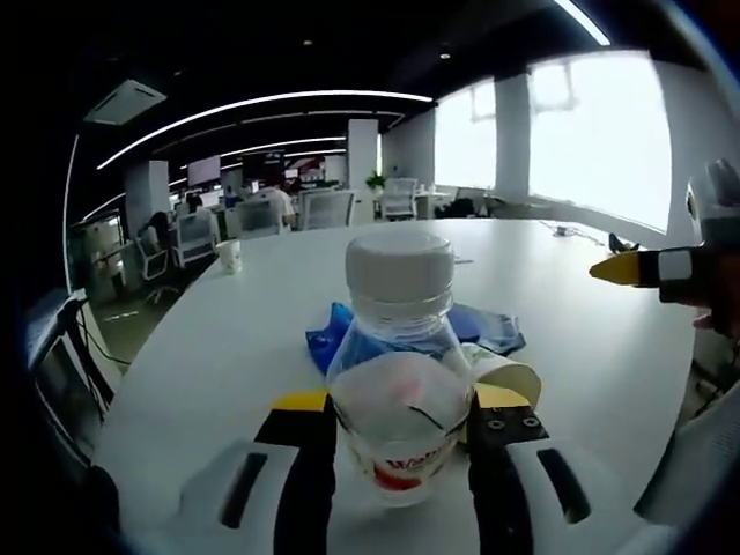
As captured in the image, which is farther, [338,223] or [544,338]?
[338,223]

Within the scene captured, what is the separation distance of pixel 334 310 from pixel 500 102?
11.841ft

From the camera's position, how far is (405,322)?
0.226 ft

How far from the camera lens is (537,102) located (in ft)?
6.197

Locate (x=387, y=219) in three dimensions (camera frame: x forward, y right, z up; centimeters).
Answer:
(328.8, -7.7, 90.7)

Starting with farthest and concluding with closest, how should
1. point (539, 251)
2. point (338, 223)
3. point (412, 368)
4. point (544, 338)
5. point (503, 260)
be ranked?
point (338, 223) → point (539, 251) → point (503, 260) → point (544, 338) → point (412, 368)

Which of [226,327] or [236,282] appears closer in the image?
[226,327]

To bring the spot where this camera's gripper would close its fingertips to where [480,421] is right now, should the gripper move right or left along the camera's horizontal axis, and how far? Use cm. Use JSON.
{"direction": "right", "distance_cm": 3.4}

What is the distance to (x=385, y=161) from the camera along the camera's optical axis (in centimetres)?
631.7

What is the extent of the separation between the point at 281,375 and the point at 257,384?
32 millimetres

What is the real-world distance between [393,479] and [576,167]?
2810mm

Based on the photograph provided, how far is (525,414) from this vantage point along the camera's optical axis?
2.93 inches

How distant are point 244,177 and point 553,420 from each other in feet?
11.537

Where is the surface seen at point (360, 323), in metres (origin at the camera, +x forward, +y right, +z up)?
(0.077, -0.011, -0.012)

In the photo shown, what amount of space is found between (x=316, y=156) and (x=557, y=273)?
20.504ft

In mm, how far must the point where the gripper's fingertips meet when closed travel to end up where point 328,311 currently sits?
274

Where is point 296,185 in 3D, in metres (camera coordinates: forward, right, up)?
(5.012, -2.240, 2.298)

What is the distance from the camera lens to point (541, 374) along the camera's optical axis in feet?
0.770

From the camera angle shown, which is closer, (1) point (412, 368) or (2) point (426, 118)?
(1) point (412, 368)

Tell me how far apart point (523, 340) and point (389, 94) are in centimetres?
454.0

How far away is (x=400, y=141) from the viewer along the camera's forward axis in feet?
17.493

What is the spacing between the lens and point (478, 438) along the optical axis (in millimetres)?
68

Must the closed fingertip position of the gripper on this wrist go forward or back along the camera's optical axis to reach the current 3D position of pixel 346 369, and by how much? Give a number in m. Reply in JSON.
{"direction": "back", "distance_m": 0.042}

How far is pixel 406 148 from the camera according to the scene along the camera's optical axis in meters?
5.123

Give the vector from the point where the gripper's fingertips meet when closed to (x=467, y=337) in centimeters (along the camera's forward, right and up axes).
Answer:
(16.2, 9.3, -1.3)

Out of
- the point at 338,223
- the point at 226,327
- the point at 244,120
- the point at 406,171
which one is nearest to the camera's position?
the point at 226,327

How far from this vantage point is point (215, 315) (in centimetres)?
36.1
